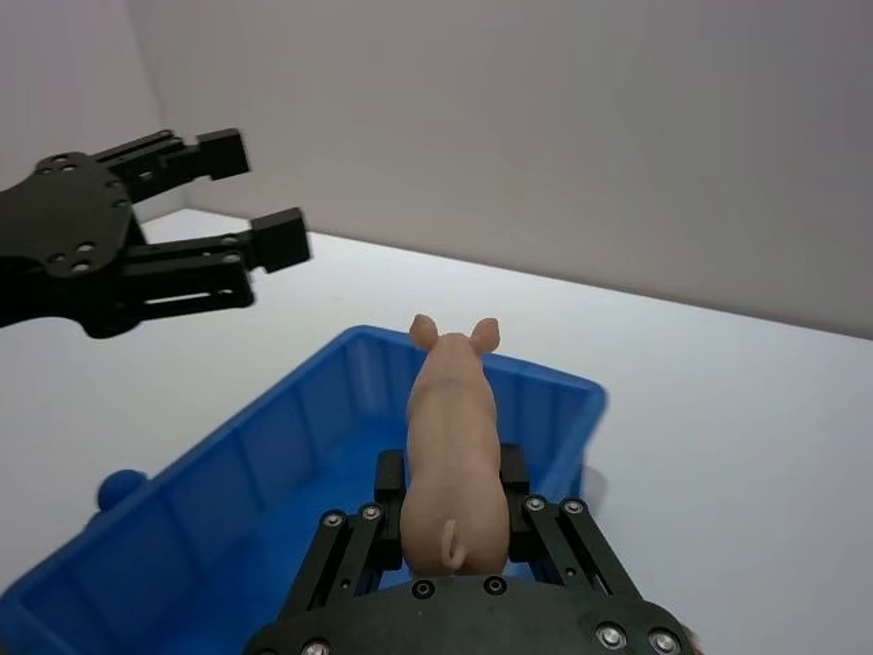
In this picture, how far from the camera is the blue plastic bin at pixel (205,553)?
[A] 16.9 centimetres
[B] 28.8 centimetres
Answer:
B
